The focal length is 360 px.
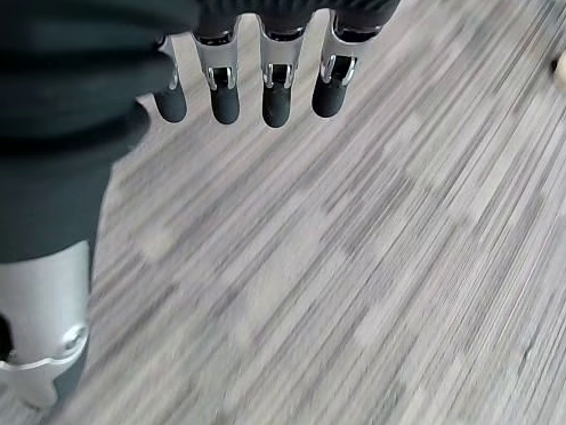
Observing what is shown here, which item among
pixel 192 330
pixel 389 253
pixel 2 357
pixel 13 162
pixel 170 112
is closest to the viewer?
pixel 13 162

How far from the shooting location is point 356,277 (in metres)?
0.60

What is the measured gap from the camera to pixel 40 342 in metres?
0.07

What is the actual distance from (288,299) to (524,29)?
2.799 feet

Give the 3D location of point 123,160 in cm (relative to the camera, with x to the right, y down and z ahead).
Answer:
(-22.6, -7.4, 48.9)

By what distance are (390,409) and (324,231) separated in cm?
28.3

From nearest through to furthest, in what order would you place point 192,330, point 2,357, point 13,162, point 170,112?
1. point 13,162
2. point 2,357
3. point 170,112
4. point 192,330

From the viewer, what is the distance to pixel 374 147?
0.66 meters

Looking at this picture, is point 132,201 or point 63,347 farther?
point 132,201

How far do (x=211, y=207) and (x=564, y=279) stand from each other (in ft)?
2.31

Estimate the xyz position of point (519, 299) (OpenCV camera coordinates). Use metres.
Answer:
(0.428, 0.158, 0.710)

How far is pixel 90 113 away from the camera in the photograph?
0.176ft

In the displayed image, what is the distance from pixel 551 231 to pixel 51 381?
2.993 ft

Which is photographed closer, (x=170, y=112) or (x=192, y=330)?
(x=170, y=112)

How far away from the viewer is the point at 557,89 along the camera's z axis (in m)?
0.88

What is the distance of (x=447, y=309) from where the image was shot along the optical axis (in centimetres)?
64.7

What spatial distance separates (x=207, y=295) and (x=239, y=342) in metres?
0.08

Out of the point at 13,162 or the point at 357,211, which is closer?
the point at 13,162

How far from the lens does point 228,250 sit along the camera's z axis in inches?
20.40

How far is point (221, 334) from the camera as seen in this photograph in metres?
0.50

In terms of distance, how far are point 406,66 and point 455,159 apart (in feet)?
0.66

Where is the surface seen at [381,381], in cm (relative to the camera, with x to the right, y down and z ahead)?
(14.8, 25.6, 57.5)

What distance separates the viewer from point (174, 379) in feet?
1.51
